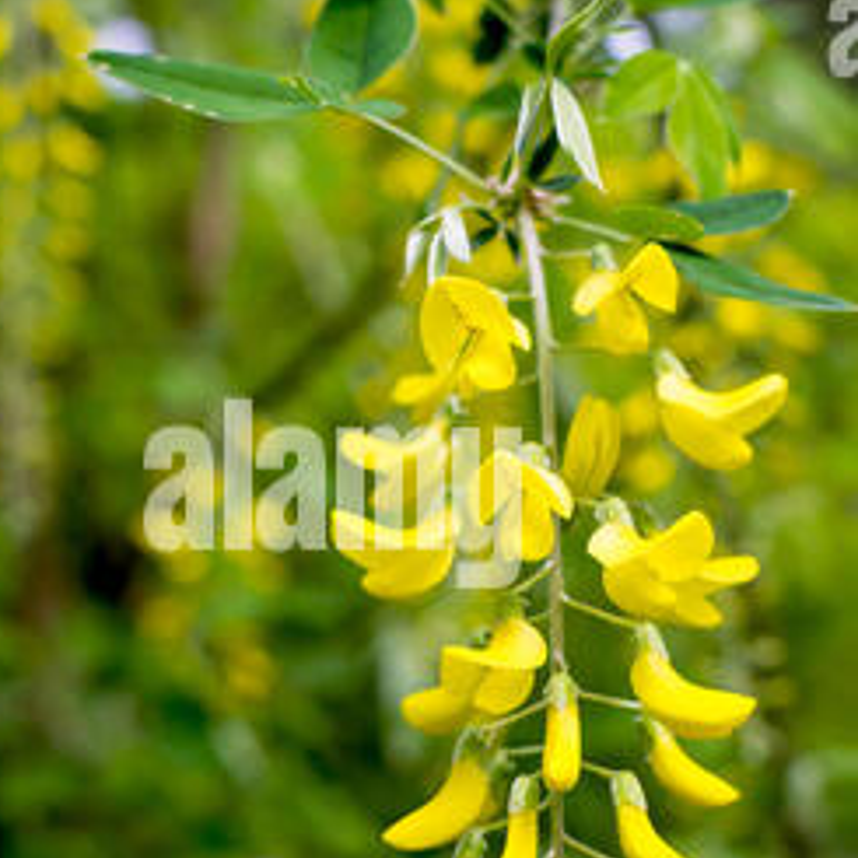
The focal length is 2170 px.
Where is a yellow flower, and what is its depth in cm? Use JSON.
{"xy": [667, 569], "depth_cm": 29.8}
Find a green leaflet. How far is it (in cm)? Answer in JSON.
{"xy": [211, 85], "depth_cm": 31.9}
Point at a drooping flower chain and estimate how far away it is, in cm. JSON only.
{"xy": [534, 684], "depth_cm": 30.8}
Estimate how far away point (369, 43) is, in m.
0.345
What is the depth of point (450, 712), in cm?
30.5
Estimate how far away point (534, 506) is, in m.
0.296
